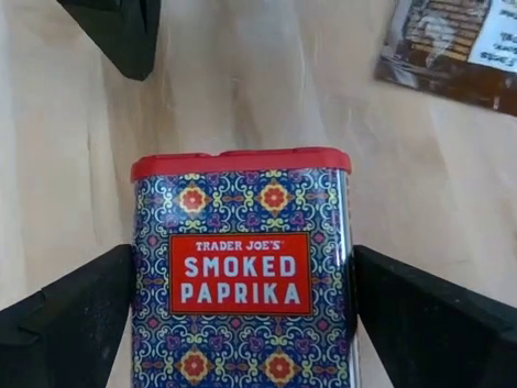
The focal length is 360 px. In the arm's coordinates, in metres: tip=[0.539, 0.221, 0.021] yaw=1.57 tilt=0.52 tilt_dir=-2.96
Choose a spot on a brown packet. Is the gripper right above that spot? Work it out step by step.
Brown packet: pixel (468, 51)
Spot straight below the gripper: (242, 260)
Error right in the image ≈ 0.088 m
Error up in the image ≈ 0.080 m
Image right, in the arm's axes = (cos(yaw), sin(yaw)) = (cos(1.57), sin(1.57)) = (0.001, 1.000)
Image up, in the arm's axes = (-sin(yaw), cos(yaw)) = (-1.000, 0.001)
Move = error right × image right + error up × image up = 0.088 × (0.001, 1.000) + 0.080 × (-1.000, 0.001) = (-0.080, 0.088) m
Goal = tip + move = (0.539, 0.221) + (-0.080, 0.088) = (0.459, 0.309) m
Length of the move = √((-0.080)² + 0.088²) = 0.119 m
Lined up (within 0.02 m)? 0.119 ≥ 0.02, so no
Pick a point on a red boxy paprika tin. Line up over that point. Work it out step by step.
Red boxy paprika tin: pixel (242, 313)
Spot straight below the gripper: (242, 260)
Error right in the image ≈ 0.000 m
Error up in the image ≈ -0.013 m
Image right, in the arm's axes = (cos(yaw), sin(yaw)) = (cos(1.57), sin(1.57)) = (0.001, 1.000)
Image up, in the arm's axes = (-sin(yaw), cos(yaw)) = (-1.000, 0.001)
Move = error right × image right + error up × image up = 0.000 × (0.001, 1.000) + (-0.013) × (-1.000, 0.001) = (0.013, 0.000) m
Goal = tip + move = (0.539, 0.221) + (0.013, 0.000) = (0.552, 0.221) m
Length of the move = √(0.013² + 0.000²) = 0.013 m
Lined up already (within 0.02 m)? 0.013 < 0.02, so yes
